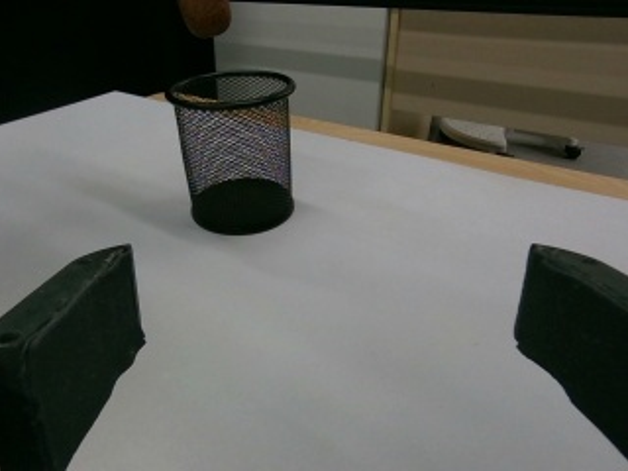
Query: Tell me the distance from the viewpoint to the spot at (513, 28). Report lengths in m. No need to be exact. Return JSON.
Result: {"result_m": 1.22}
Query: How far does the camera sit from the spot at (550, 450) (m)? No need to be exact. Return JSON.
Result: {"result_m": 0.18}
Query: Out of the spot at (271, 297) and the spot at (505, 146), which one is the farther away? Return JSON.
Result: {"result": "spot at (505, 146)"}
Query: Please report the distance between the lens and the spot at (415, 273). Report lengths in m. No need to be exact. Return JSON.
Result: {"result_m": 0.28}
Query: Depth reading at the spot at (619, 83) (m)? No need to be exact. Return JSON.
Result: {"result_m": 1.17}
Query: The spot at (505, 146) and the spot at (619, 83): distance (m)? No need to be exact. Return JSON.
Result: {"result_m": 0.68}
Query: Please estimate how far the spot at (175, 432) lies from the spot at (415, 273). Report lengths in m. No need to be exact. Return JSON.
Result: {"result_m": 0.17}
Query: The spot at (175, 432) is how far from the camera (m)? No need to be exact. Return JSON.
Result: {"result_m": 0.18}
